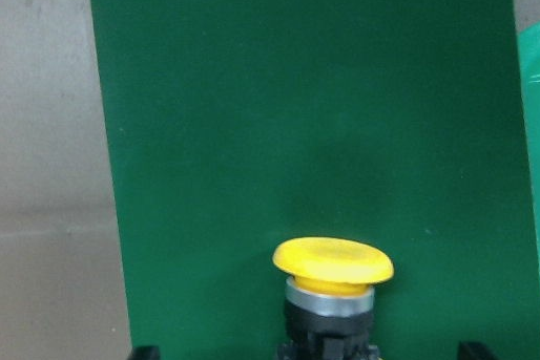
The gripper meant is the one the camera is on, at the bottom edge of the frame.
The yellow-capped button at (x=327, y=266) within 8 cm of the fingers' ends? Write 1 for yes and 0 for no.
1
